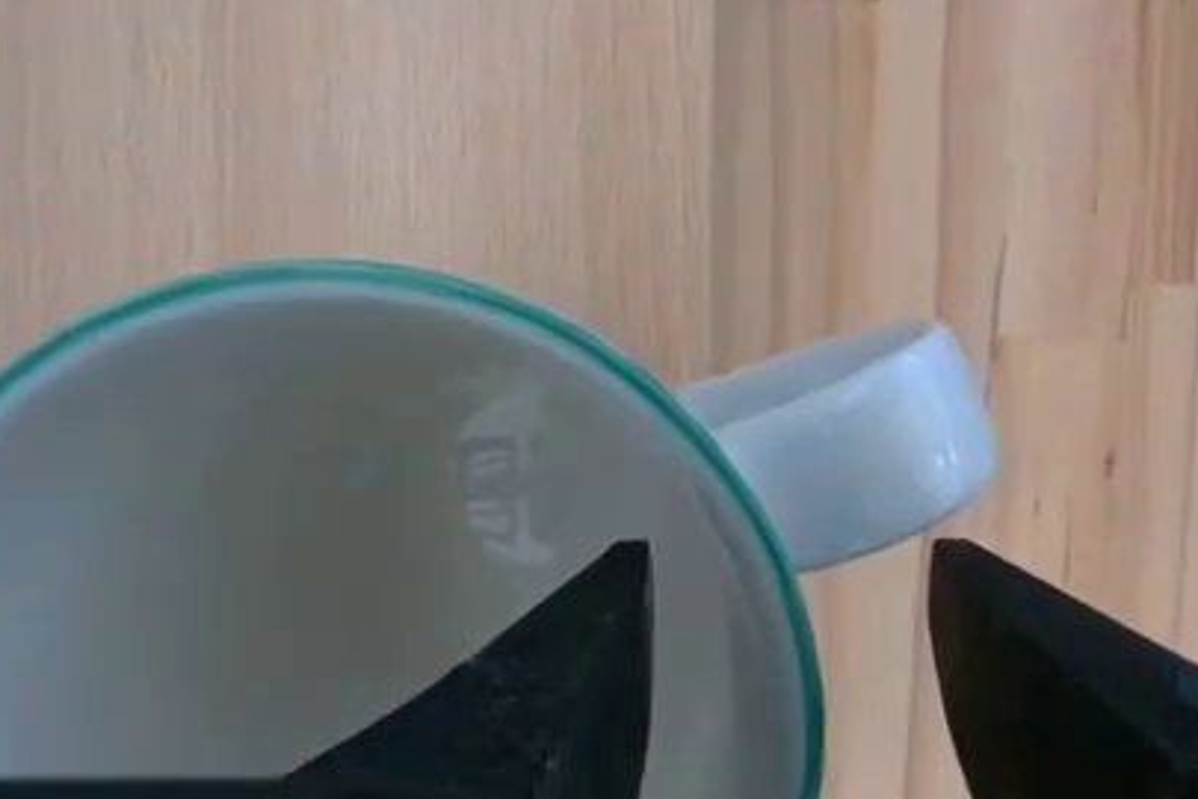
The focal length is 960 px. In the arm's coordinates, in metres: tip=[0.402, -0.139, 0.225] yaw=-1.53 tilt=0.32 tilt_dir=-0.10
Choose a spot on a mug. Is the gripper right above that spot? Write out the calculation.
Mug: pixel (105, 554)
Where the gripper would land: (786, 558)
Offset right in the image ≈ -0.080 m
Offset up in the image ≈ 0.002 m
Image right, in the arm's axes = (cos(yaw), sin(yaw)) = (cos(-1.53), sin(-1.53)) = (0.041, -0.999)
Image up, in the arm's axes = (-sin(yaw), cos(yaw)) = (0.999, 0.041)
Move = offset right × image right + offset up × image up = -0.080 × (0.041, -0.999) + 0.002 × (0.999, 0.041) = (-0.001, 0.080) m
Target = tip + move = (0.402, -0.139) + (-0.001, 0.080) = (0.401, -0.059) m
Length of the move = √((-0.001)² + 0.080²) = 0.080 m
Lined up (within 0.02 m)? 0.080 ≥ 0.02, so no
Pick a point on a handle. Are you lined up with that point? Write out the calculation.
Handle: pixel (847, 421)
Where the gripper would land: (786, 558)
Offset right in the image ≈ 0.008 m
Offset up in the image ≈ 0.018 m
Image right, in the arm's axes = (cos(yaw), sin(yaw)) = (cos(-1.53), sin(-1.53)) = (0.041, -0.999)
Image up, in the arm's axes = (-sin(yaw), cos(yaw)) = (0.999, 0.041)
Move = offset right × image right + offset up × image up = 0.008 × (0.041, -0.999) + 0.018 × (0.999, 0.041) = (0.018, -0.007) m
Target = tip + move = (0.402, -0.139) + (0.018, -0.007) = (0.420, -0.146) m
Length of the move = √(0.018² + (-0.007)²) = 0.019 m
Lined up (within 0.02 m)? 0.019 < 0.02, so yes
